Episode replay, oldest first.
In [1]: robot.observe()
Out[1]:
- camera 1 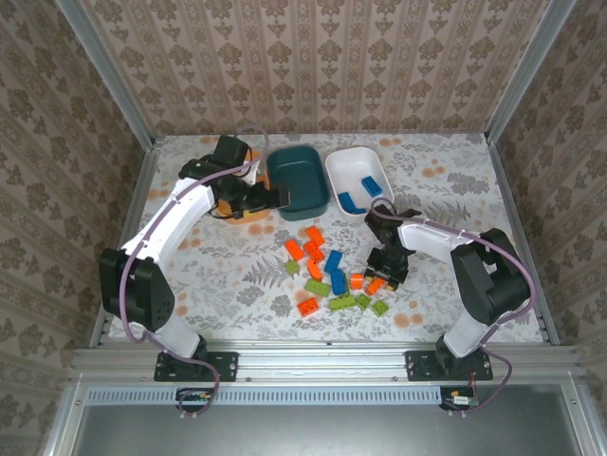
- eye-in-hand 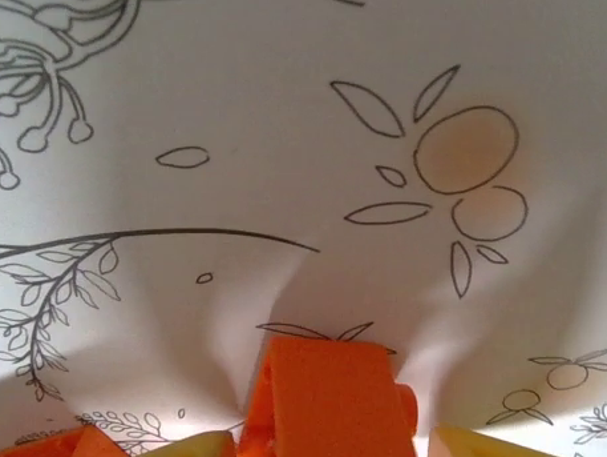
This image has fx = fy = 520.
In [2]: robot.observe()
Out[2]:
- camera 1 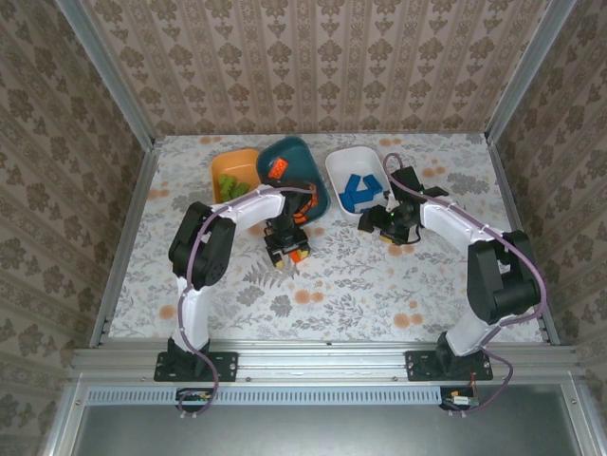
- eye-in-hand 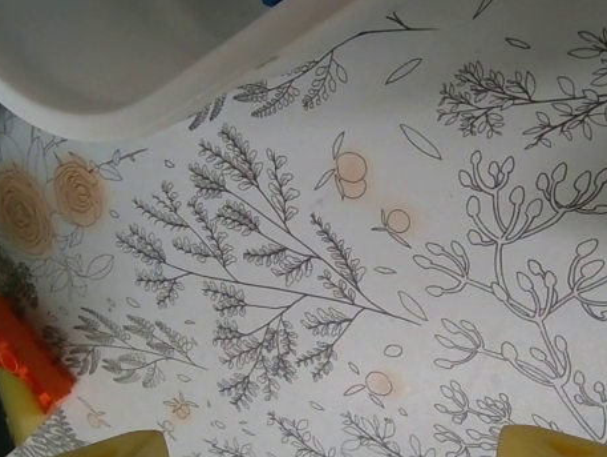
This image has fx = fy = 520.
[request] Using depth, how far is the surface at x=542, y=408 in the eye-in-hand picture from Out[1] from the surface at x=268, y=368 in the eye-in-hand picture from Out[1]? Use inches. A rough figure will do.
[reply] Approximately 2 in
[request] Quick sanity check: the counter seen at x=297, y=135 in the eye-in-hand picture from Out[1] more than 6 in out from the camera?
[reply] No
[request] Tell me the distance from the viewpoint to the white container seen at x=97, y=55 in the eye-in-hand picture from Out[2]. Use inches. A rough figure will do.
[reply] Approximately 5 in
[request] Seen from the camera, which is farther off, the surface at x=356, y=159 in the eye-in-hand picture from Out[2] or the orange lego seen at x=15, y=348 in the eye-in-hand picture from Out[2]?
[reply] The orange lego seen at x=15, y=348 in the eye-in-hand picture from Out[2]
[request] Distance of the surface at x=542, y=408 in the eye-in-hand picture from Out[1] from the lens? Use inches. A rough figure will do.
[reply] Approximately 3 in
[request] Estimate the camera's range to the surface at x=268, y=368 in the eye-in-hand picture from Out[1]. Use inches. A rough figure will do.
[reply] Approximately 3 in
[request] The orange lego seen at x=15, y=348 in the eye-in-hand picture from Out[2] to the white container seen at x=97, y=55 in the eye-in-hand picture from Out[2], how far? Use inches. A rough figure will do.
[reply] Approximately 7 in
